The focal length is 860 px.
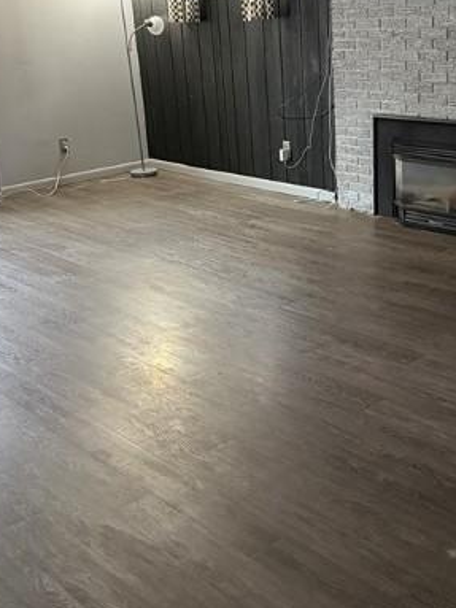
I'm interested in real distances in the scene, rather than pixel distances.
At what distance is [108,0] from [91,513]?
5785 millimetres

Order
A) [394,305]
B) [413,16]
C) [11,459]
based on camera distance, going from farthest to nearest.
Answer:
[413,16] > [394,305] > [11,459]

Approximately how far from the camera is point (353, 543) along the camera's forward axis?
8.06ft

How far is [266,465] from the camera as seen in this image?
9.46 feet

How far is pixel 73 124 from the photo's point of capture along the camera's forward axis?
7480mm

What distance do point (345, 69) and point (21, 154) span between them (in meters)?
3.00

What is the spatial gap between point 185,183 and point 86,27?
1614 mm

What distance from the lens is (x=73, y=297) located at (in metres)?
4.65

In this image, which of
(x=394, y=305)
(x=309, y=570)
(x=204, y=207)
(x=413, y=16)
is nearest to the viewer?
(x=309, y=570)

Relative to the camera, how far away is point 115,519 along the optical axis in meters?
2.67

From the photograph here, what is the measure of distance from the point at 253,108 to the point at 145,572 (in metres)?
4.75

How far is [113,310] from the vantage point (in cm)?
441

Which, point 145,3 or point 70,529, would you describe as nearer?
point 70,529

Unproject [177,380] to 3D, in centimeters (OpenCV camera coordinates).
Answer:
(-20, 31, 356)

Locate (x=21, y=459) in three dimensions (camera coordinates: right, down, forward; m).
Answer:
(-0.72, 0.54, 3.08)

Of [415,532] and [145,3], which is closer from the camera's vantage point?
[415,532]

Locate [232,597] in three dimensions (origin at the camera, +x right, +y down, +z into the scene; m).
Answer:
(0.02, 0.77, 2.30)

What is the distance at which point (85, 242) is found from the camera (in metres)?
5.68

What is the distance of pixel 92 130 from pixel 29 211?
1308 mm

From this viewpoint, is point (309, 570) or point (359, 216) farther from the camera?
point (359, 216)

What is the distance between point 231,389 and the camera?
3438mm

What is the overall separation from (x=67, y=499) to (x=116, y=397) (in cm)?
70

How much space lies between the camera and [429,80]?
16.9ft
